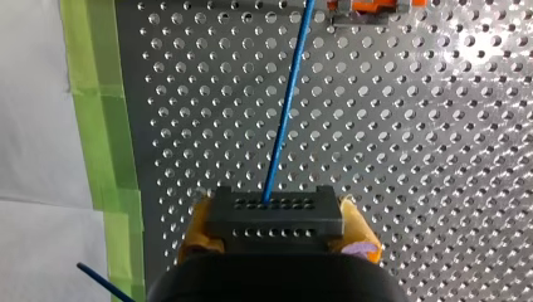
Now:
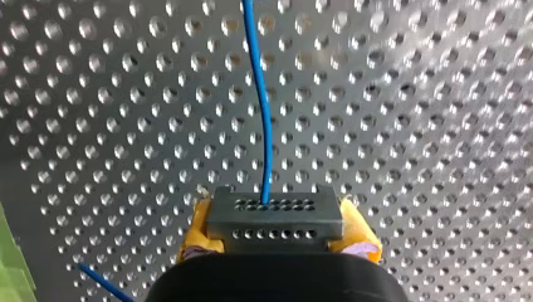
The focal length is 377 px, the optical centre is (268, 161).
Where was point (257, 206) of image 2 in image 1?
on the gripper
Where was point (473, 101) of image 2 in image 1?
[453, 283]
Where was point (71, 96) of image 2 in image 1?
hidden
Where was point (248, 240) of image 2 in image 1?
moved
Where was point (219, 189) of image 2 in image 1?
on the gripper
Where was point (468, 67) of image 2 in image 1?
[448, 264]
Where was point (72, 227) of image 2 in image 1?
out of view
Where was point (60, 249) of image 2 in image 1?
out of view
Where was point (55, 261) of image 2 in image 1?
out of view
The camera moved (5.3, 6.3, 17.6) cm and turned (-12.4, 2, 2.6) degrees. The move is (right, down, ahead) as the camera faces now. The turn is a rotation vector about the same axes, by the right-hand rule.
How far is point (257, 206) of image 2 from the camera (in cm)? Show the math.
Same point in image 1: it moves with the camera, so can't triangulate
Estimated depth ≈ 12.0 cm
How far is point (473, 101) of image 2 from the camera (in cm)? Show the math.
Same point in image 1: (453, 283)
Lens distortion: small
Without the rotation = (453, 283) rotated by (12.4, -2, -2.6) degrees = (433, 189)
Shift in y = 189 - 101 = 88 px
Pixels from centre = 189 - 161 = 28 px
Depth = (focal length · move down - pixels from centre · move ahead) / shift = (377 · 6.3 - 28 · 17.6) / 88 = (2375.1 - 492.8) / 88 = 1882.3 / 88 = 21.4 cm
